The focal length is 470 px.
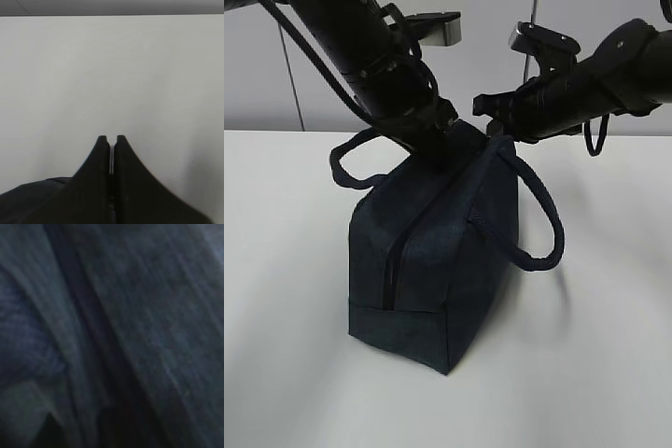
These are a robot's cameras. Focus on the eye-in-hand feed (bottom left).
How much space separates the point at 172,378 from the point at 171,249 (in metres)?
0.027

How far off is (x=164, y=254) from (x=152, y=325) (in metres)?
0.015

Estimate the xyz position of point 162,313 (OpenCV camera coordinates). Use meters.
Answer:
(0.010, -0.005, 0.098)

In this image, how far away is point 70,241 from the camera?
0.102 m

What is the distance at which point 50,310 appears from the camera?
0.102 m

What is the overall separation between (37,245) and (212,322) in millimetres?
41

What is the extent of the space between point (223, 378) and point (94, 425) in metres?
0.029

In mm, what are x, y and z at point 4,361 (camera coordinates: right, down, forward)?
(-24, 6, 103)

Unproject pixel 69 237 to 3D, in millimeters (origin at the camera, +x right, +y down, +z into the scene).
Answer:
(-9, -22, 102)

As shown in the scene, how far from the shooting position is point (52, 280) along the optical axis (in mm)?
103

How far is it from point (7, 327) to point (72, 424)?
0.083 feet

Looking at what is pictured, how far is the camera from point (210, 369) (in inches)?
3.82

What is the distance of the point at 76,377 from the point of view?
0.102 m

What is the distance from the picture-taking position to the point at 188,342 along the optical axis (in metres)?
0.098

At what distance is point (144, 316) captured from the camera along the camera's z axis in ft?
0.325

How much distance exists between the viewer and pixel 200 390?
98 millimetres

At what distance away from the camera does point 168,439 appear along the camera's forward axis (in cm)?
10.0
